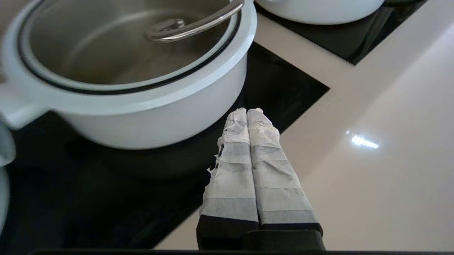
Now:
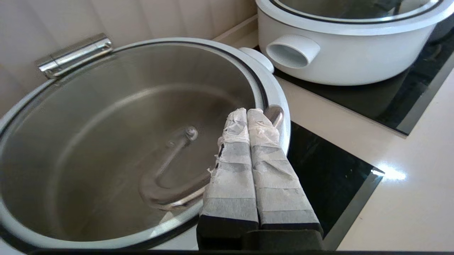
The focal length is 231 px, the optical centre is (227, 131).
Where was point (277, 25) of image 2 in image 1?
out of view
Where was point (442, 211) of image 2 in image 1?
[365, 117]
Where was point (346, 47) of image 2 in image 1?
out of view
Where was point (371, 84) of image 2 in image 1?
[339, 26]
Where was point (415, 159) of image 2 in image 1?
[357, 82]
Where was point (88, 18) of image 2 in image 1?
out of view
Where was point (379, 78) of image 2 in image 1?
[345, 19]
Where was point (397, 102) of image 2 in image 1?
[356, 41]
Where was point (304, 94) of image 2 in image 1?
[281, 30]
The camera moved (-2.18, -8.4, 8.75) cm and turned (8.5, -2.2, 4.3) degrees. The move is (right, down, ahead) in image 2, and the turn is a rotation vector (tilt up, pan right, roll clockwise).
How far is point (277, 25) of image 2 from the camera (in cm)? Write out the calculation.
Match in image 1: out of view, so can't triangulate
Estimated depth ≈ 40.0 cm
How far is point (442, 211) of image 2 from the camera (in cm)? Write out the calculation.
Match in image 1: (365, 117)
Lens distortion: small
Without the rotation = (365, 117) rotated by (-8.5, 2.2, -4.3) degrees = (377, 140)
Disparity in y = 140 - 211 = -71 px
Pixels from centre = 140 - 131 = 9 px
Depth = (focal length * move down - pixels from centre * move ahead) / disparity = (231 * (-8.4) - 9 * 8.75) / (-71) = (-1940.4 - 78.75) / (-71) = -2019.15 / (-71) = 28.4 cm
